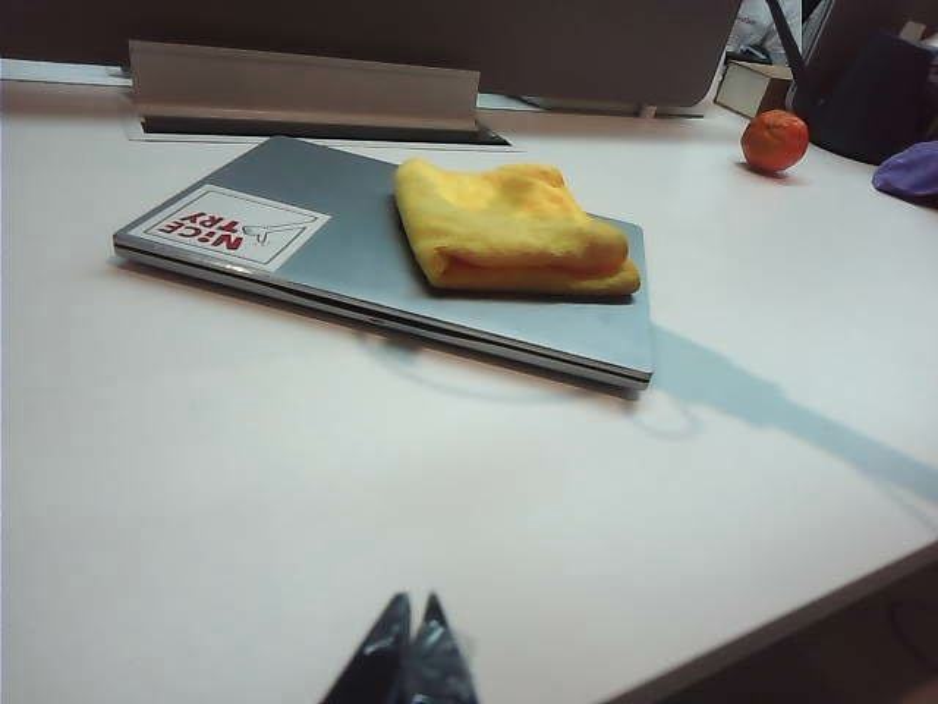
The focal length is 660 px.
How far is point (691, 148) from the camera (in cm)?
89.7
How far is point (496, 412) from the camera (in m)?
0.352
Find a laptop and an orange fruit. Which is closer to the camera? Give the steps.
Laptop: at (295, 223), depth ≈ 44.4 cm
Orange fruit: at (773, 140), depth ≈ 82.8 cm
Comparison: 44.4 < 82.8
Closer: laptop
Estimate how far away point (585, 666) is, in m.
0.242
